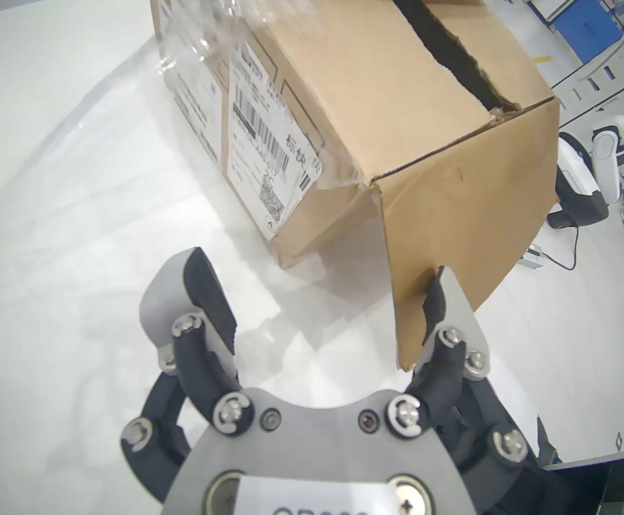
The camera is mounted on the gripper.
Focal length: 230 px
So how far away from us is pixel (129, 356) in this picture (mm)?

Looks like 171 millimeters.

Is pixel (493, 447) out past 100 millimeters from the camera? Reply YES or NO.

NO

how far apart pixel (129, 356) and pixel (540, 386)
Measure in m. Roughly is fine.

Roughly 1.95 meters.

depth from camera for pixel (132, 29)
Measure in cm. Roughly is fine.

It's roughly 23 centimeters from the lens.

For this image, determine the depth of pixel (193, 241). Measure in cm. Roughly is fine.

Roughly 21 centimeters.

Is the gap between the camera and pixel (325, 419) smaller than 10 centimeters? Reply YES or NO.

YES

